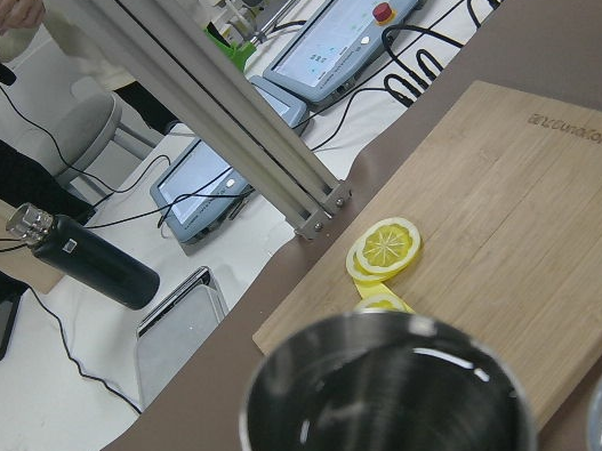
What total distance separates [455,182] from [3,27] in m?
0.900

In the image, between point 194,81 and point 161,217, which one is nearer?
point 194,81

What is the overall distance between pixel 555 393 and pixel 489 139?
225mm

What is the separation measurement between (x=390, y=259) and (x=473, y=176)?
0.332ft

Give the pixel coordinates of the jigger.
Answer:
[387,415]

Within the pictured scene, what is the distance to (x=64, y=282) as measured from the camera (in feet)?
3.498

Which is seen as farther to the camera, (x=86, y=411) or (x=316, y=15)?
(x=316, y=15)

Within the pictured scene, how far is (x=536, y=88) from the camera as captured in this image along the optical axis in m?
0.477

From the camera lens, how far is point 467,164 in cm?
45.6

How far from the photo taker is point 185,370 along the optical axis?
0.551 metres

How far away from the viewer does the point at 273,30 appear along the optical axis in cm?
111.6

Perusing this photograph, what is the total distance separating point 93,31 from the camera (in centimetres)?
37.2

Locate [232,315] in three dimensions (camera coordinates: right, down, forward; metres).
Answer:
(-0.071, 0.093, 0.554)

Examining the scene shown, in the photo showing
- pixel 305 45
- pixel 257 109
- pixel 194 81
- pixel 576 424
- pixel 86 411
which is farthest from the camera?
pixel 305 45

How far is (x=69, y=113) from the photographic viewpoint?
1.775 metres

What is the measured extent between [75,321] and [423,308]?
0.751m

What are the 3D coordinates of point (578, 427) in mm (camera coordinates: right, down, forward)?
(168, 122, 314)

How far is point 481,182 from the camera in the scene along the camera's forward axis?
43.7 cm
